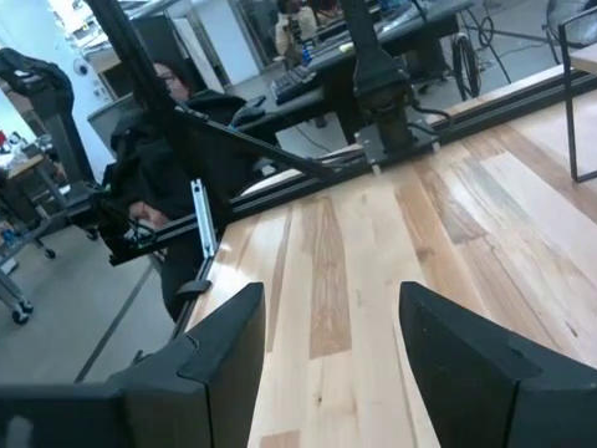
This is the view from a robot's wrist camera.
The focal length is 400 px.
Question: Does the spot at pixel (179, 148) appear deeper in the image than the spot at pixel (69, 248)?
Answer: No

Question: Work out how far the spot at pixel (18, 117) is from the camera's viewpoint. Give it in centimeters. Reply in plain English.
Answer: The camera is 379.7 centimetres from the spot at pixel (18, 117).

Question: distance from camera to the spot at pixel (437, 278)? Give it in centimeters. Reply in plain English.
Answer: Looks like 42.6 centimetres.

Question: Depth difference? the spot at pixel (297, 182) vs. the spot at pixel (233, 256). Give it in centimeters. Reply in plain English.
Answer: Close to 12.3 centimetres.

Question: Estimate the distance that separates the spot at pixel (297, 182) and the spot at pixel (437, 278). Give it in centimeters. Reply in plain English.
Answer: The distance is about 40.6 centimetres.

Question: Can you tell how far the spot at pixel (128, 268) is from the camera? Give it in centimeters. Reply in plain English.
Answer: 307.9 centimetres from the camera.

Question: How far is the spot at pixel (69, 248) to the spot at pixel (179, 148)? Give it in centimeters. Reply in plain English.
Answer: 408.1 centimetres or so.

